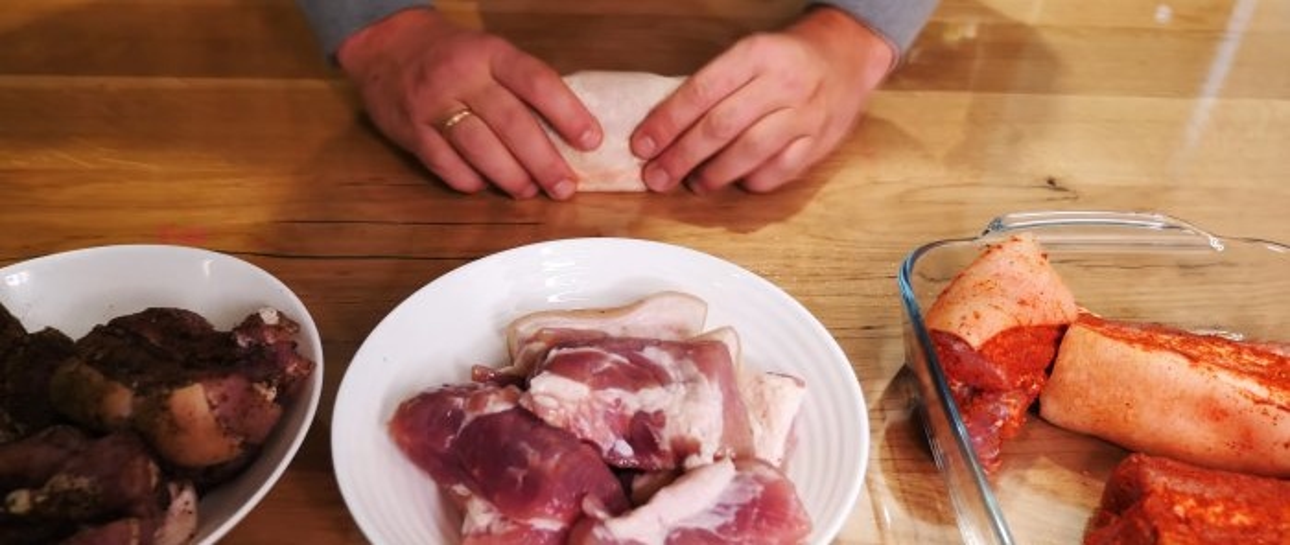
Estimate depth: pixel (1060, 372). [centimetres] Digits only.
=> 68.1
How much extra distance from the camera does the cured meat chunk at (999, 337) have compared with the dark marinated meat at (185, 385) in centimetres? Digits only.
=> 10.6
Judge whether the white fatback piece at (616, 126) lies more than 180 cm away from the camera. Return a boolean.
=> false
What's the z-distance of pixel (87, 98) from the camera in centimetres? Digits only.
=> 86.6
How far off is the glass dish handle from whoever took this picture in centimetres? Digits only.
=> 75.2
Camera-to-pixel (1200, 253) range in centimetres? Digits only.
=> 76.1
